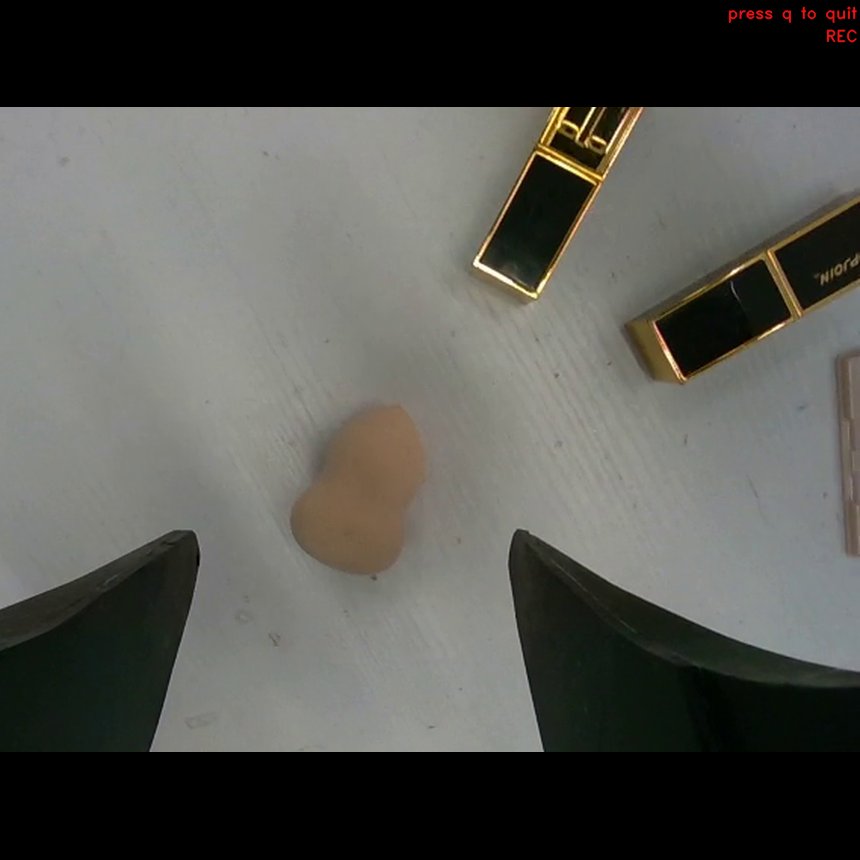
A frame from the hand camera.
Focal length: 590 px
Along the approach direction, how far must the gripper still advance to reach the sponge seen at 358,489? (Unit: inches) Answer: Measured along the approach axis, the fingertips are short of the sponge seen at 358,489 by 1.3 inches.
